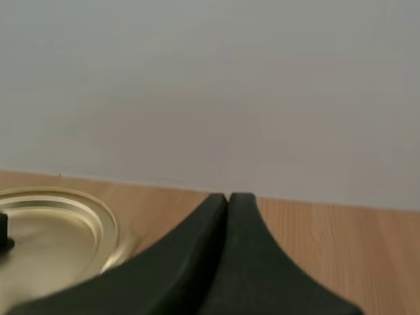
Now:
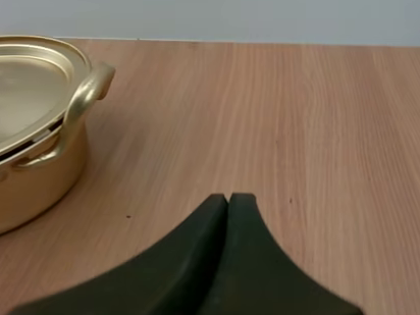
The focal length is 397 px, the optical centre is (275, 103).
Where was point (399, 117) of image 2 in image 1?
[405, 292]
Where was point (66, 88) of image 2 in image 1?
[94, 250]
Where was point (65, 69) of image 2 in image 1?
[95, 230]
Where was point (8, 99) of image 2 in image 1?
[40, 259]
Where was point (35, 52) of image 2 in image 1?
[68, 206]
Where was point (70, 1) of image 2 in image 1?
[103, 147]
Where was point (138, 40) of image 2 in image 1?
[158, 186]
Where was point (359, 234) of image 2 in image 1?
out of view
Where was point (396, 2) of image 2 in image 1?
[401, 169]
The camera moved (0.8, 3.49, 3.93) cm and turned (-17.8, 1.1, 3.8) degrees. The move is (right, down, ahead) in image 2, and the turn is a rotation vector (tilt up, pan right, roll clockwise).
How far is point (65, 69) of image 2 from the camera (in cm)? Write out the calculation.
Same point in image 1: (95, 230)
Lens distortion: small
With the camera's turn undone = (95, 230) rotated by (17.8, -1.1, -3.8) degrees = (100, 114)
Disparity in y = 114 - 69 = 45 px
Pixels from centre = 114 - 103 = 11 px
Depth = (focal length * move down - pixels from centre * move ahead) / disparity = (397 * 3.49 - 11 * 3.93) / 45 = (1385.53 - 43.23) / 45 = 1342.3 / 45 = 29.8 cm
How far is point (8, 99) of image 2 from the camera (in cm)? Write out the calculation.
Same point in image 1: (40, 259)
Lens distortion: small
With the camera's turn undone = (40, 259) rotated by (17.8, -1.1, -3.8) degrees = (54, 143)
Disparity in x = 54 - 8 = 46 px
Pixels from centre = 54 - 275 = -221 px
Depth = (focal length * move right - pixels from centre * move ahead) / disparity = (397 * 0.8 - (-221) * 3.93) / 46 = (317.6 - (-868.53)) / 46 = 1186.13 / 46 = 25.8 cm
